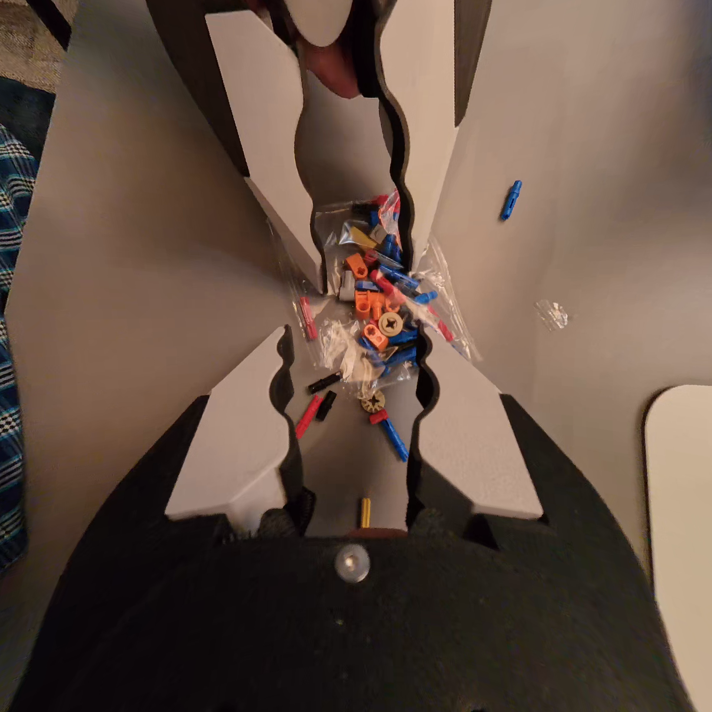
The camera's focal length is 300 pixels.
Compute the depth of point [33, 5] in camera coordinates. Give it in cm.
Approximately 40.0 cm
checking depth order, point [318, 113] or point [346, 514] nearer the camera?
Point [346, 514]
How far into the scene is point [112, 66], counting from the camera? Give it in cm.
Approximately 17.3 cm
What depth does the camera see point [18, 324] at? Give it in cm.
Approximately 15.3 cm
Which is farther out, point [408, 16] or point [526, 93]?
Point [526, 93]
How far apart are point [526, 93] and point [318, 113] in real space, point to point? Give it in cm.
Approximately 13.6 cm
